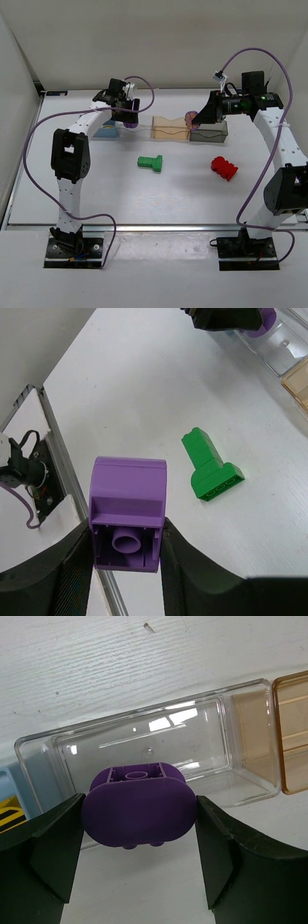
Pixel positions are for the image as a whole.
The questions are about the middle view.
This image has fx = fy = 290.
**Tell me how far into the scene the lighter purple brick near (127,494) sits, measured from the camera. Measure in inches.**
4.7

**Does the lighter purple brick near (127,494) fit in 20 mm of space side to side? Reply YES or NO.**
NO

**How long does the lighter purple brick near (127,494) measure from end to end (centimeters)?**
5.4

